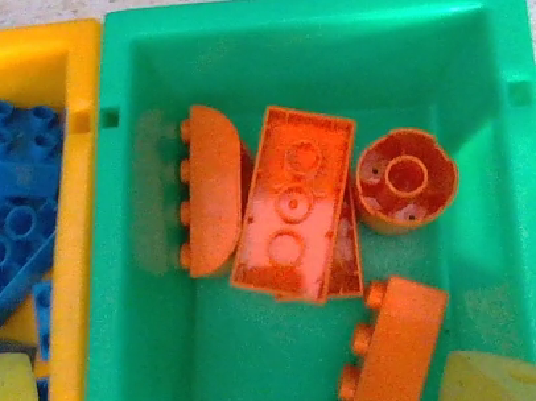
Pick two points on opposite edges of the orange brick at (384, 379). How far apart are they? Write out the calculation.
Actual span ≈ 2.6 cm
Edge pixels: (345, 368), (421, 390)
Apparent span = √((421 - 345)² + (390 - 368)²) = 79 px
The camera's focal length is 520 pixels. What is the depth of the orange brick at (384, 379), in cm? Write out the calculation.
Distance from the camera = focal length × actual span / apparent span = 520 × 2.6 / 79 = 17.1 cm
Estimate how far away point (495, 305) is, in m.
0.14
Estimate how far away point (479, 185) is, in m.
0.15
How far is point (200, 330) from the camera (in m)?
0.21
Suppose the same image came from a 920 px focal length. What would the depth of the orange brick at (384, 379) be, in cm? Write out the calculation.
Distance from the camera = focal length × actual span / apparent span = 920 × 2.6 / 79 = 30.3 cm
